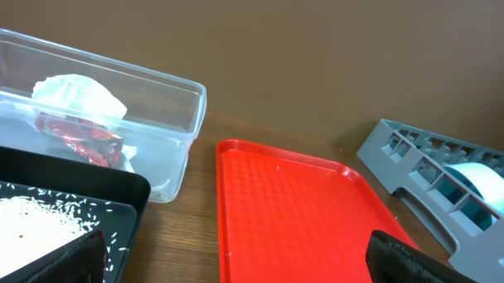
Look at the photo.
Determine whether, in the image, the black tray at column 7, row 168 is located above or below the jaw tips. Above
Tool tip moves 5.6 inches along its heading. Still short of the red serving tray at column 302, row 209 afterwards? Yes
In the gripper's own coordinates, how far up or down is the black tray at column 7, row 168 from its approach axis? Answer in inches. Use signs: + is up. -2.8
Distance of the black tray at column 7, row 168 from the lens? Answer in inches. 11.1
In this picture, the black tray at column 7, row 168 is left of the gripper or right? left
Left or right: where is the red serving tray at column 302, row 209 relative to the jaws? right
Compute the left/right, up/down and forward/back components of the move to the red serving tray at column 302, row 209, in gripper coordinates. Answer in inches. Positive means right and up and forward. [3.8, -7.5, 10.1]
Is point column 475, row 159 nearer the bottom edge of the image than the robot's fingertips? No
